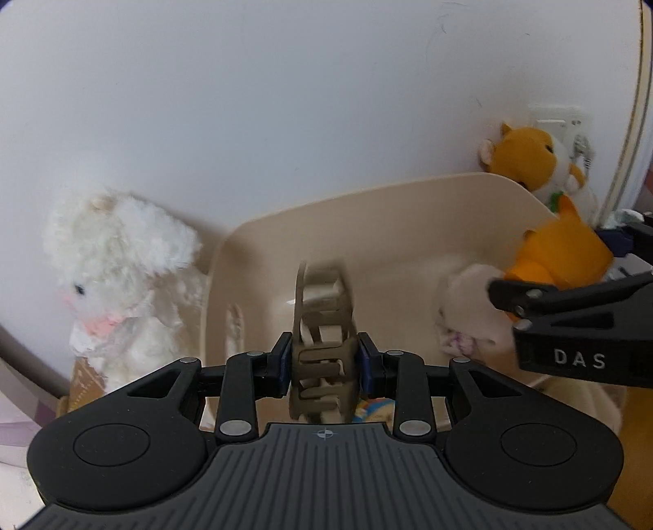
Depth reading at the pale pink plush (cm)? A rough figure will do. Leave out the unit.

24

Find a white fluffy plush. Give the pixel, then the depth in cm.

(118, 261), 18 centimetres

